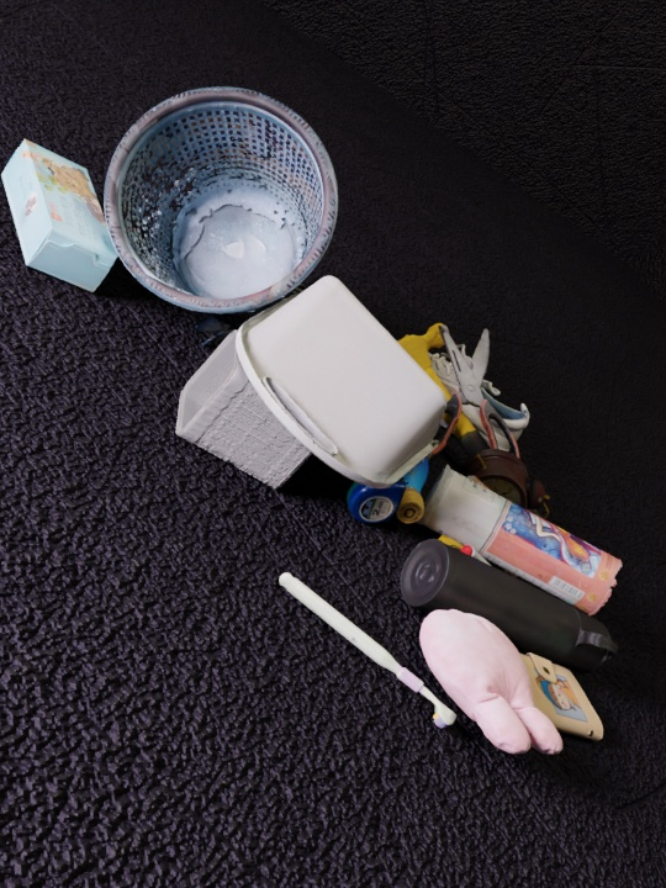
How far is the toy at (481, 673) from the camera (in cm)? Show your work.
Edge pixels: (436, 610), (547, 754)
Real size across the line of sight ≈ 16.2 cm
Size in the image = √((547 − 436)² + (754 − 610)²) = 182 px
Focal length ≈ 1130 px
Depth = focal length × real size / size in the image = 1130 × 16.2 / 182 = 100.6 cm
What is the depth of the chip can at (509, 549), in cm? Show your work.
Edge pixels: (427, 493), (610, 596)
Real size across the line of sight ≈ 22.4 cm
Size in the image = √((610 − 427)² + (596 − 493)²) = 210 px
Depth = focal length × real size / size in the image = 1130 × 22.4 / 210 = 120.5 cm
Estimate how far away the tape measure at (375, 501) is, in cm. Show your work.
Edge pixels: (346, 499), (401, 499)
Real size across the line of sight ≈ 5.5 cm
Size in the image = 401 − 346 = 55 px
Depth = focal length × real size / size in the image = 1130 × 5.5 / 55 = 113.0 cm
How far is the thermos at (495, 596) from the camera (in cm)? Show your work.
Edge pixels: (403, 563), (612, 658)
Real size across the line of sight ≈ 22.8 cm
Size in the image = √((612 − 403)² + (658 − 563)²) = 230 px
Depth = focal length × real size / size in the image = 1130 × 22.8 / 230 = 112.0 cm
